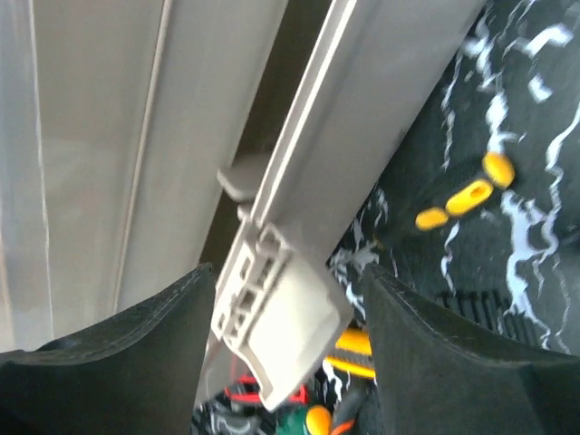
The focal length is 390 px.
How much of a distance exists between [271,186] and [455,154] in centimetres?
10.1

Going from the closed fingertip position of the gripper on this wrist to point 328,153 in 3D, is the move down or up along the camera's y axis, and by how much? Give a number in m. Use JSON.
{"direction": "up", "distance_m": 0.053}

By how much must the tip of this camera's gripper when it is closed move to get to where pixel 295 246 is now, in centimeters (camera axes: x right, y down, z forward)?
(0.4, -0.7, 3.9)

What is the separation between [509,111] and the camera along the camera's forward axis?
185mm

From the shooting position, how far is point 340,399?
310 millimetres

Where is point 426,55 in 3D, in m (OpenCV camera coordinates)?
(0.067, -0.079, 0.191)

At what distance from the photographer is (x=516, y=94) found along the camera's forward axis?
18.2 centimetres

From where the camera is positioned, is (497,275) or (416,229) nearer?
(497,275)

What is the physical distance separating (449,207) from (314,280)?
8.8 cm

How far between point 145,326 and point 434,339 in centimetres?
6.0

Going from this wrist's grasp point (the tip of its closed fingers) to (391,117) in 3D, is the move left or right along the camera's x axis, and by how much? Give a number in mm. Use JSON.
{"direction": "right", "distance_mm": 55}

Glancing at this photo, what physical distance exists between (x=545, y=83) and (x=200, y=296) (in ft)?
0.563

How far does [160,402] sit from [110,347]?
2.3 cm

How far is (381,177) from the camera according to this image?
0.244 metres

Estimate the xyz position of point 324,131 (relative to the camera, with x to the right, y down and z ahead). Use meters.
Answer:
(0.017, -0.040, 0.186)

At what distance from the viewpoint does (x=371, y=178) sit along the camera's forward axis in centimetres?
24.4

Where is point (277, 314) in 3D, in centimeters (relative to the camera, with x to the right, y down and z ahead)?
(-0.6, 4.9, 19.8)

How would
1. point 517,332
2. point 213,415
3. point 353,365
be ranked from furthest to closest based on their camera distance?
point 213,415 → point 353,365 → point 517,332

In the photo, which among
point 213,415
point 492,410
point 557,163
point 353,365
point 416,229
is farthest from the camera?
point 213,415

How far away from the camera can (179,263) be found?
0.297 metres

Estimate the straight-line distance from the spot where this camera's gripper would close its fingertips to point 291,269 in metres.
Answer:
0.040

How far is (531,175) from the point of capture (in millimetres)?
182

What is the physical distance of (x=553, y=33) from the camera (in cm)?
16.7

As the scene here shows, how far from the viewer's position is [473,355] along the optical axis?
0.206ft

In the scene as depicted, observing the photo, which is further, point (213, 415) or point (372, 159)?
point (213, 415)

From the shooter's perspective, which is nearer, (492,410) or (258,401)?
(492,410)

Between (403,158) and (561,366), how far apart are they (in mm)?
199
